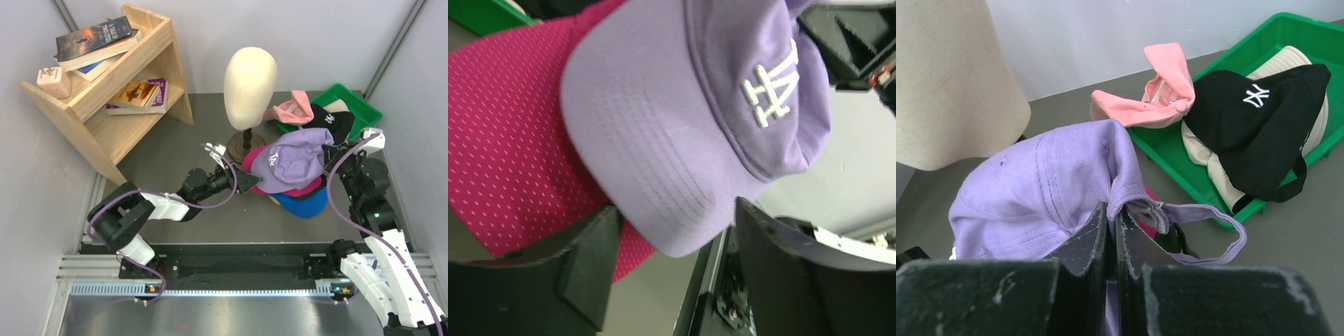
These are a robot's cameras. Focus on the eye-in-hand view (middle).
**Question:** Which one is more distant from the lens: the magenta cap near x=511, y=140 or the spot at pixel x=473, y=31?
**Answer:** spot at pixel x=473, y=31

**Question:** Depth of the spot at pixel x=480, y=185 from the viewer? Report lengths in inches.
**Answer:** 4.7

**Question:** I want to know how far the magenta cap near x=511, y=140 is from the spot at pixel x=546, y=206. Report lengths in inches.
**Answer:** 1.4

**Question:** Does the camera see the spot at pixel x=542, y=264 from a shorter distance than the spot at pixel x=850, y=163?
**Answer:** yes

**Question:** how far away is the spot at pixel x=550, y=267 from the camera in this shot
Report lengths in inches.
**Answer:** 2.7

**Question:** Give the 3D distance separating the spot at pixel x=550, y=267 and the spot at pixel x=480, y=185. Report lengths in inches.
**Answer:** 3.1

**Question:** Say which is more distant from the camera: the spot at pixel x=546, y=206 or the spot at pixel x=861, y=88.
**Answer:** spot at pixel x=861, y=88

